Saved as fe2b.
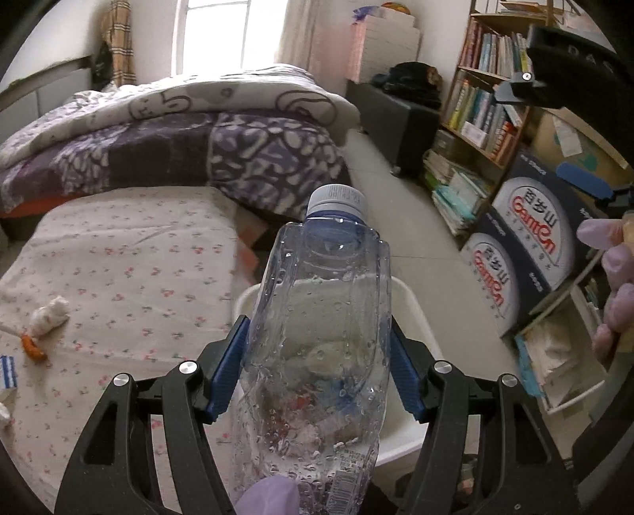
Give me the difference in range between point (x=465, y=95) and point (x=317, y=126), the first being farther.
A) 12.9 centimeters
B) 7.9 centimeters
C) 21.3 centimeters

C)

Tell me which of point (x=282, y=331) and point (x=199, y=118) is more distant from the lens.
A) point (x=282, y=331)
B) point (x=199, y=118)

B)

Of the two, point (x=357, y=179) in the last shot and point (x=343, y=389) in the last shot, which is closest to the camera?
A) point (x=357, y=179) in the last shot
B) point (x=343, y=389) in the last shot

B)

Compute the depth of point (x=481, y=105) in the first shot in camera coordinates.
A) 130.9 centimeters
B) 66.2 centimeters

B)

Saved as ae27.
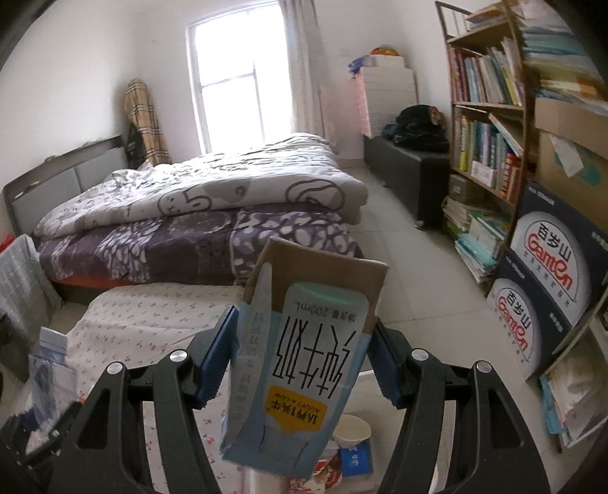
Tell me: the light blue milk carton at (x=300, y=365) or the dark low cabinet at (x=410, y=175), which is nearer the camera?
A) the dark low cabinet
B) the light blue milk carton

B)

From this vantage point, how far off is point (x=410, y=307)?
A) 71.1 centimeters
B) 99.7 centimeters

A)

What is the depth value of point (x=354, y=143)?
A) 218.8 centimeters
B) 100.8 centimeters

A)

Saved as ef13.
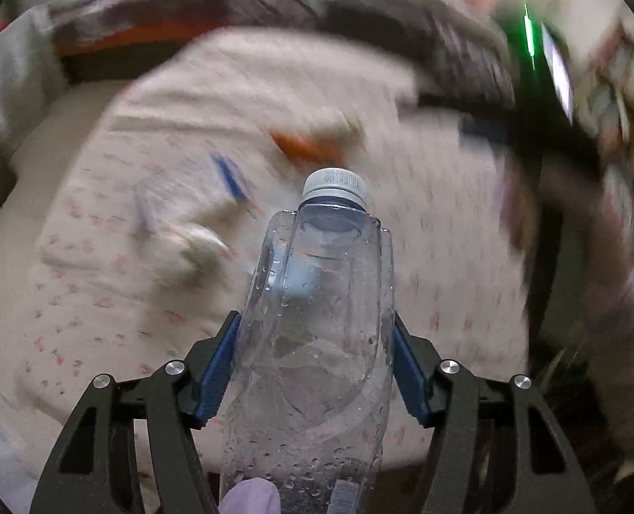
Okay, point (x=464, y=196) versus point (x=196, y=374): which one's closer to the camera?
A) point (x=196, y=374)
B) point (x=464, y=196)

A)

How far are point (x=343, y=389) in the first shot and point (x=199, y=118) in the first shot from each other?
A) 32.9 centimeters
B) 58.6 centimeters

B)

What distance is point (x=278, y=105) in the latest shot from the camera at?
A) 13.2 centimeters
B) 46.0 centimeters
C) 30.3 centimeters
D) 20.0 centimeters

C)

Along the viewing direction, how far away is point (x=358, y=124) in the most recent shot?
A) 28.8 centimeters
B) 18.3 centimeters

A)

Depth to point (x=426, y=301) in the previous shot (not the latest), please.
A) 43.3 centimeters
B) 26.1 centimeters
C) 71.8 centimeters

C)

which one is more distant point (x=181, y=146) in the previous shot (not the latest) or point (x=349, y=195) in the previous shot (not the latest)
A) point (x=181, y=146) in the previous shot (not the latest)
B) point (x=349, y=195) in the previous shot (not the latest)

A)

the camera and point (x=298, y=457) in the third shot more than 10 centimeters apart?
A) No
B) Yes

A)

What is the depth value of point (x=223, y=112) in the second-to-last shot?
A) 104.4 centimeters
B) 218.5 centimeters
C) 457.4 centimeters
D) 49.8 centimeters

B)

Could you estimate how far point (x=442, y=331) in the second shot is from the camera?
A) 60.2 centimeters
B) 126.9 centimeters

A)

